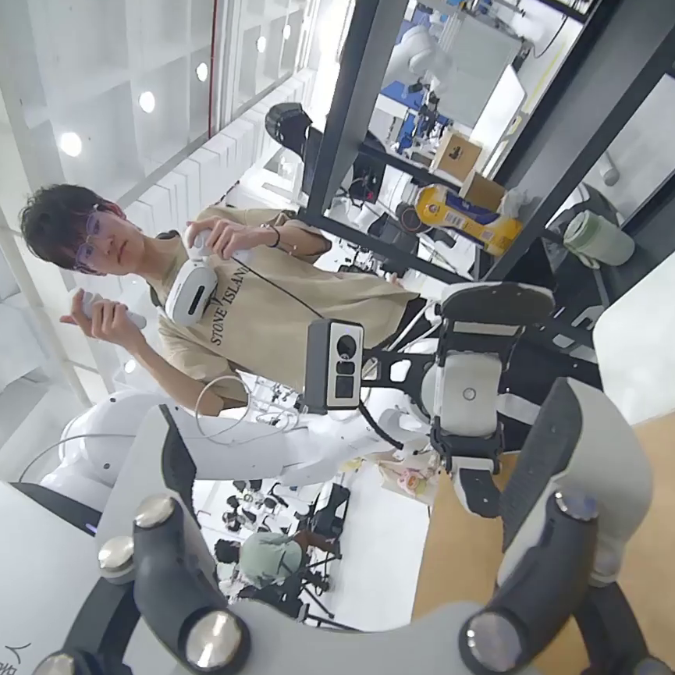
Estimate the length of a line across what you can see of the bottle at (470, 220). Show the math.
Real span ≈ 17.6 cm
Endpoints: (417, 196), (512, 240)
Apparent span = √((512 − 417)² + (240 − 196)²) = 105 px
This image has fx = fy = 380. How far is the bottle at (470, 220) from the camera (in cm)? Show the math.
Depth = focal length × real span / apparent span = 380 × 17.6 / 105 = 63.7 cm
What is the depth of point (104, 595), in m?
0.076
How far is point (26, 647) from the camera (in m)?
0.251
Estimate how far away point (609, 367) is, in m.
0.442
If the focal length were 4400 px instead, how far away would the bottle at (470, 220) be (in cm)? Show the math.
Depth = focal length × real span / apparent span = 4400 × 17.6 / 105 = 737.5 cm
